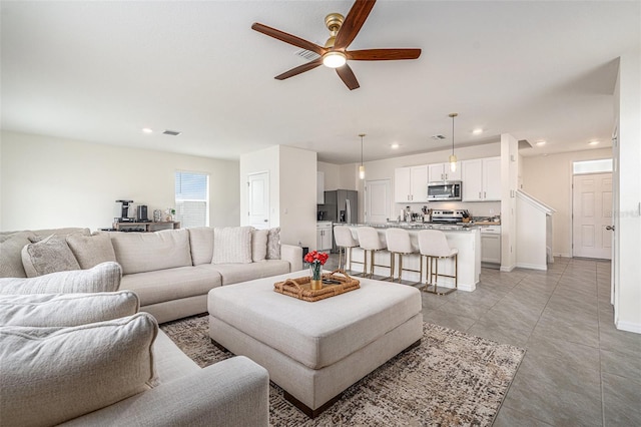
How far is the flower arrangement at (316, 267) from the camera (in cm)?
240.8
